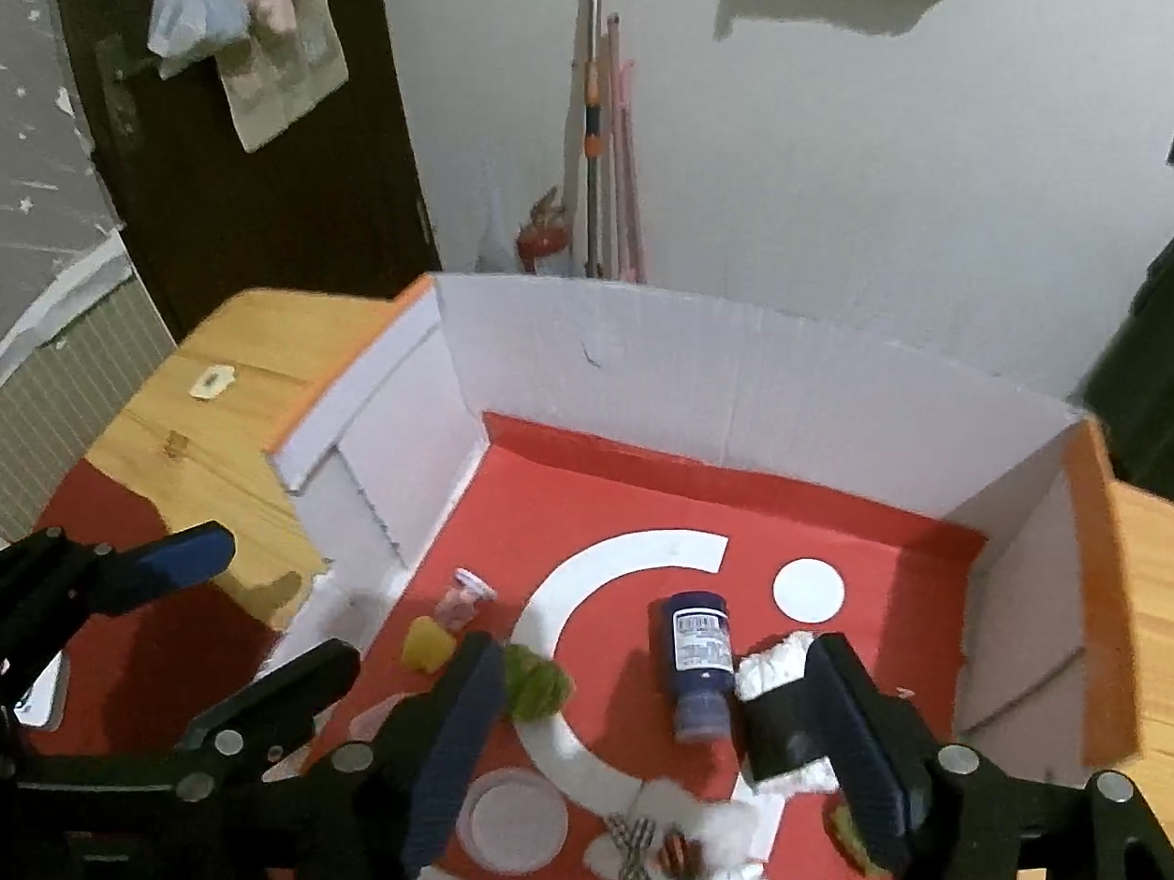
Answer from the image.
How far away from the viewer does the dark purple bottle @ (699, 651) sit?
A: 4.3 inches
B: 8.3 inches
C: 16.0 inches
D: 2.2 inches
Answer:
B
Quick check: width of the dark purple bottle @ (699, 651)?
A: 2.0 inches
B: 1.0 inches
Answer:
B
